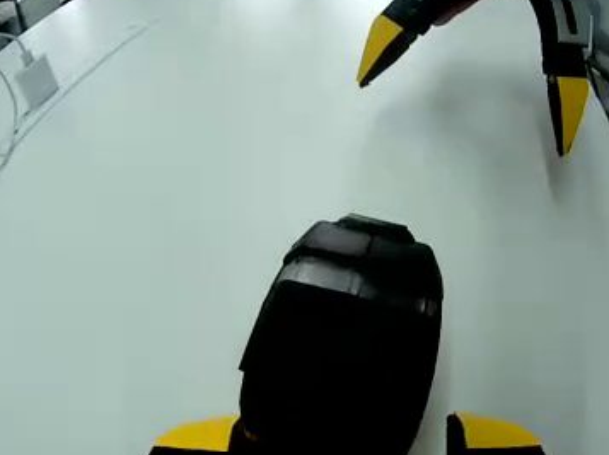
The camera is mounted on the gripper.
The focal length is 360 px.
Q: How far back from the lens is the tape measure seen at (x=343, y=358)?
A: Roughly 6.9 centimetres.
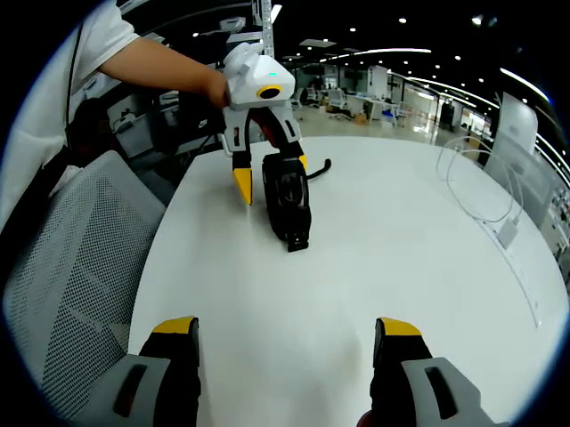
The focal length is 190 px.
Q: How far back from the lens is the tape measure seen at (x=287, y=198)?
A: Roughly 19.3 centimetres.
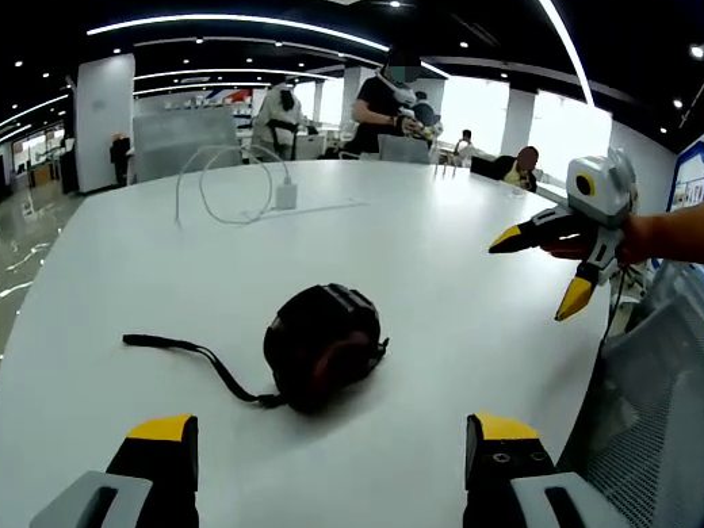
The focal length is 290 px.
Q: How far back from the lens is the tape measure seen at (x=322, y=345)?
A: Roughly 16.9 centimetres.
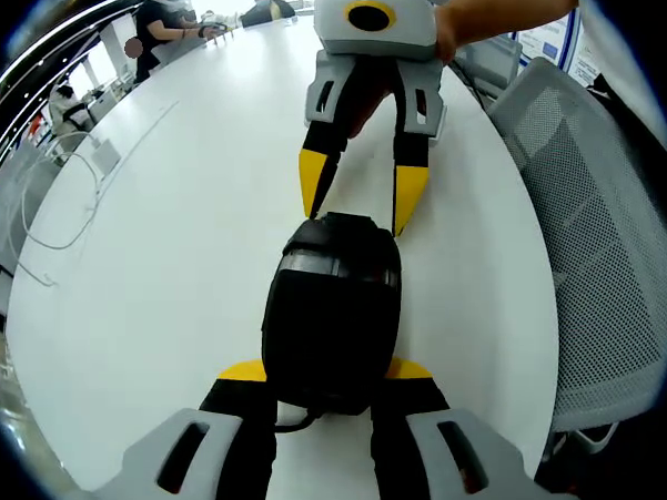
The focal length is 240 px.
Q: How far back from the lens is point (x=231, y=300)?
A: Roughly 15.7 centimetres.
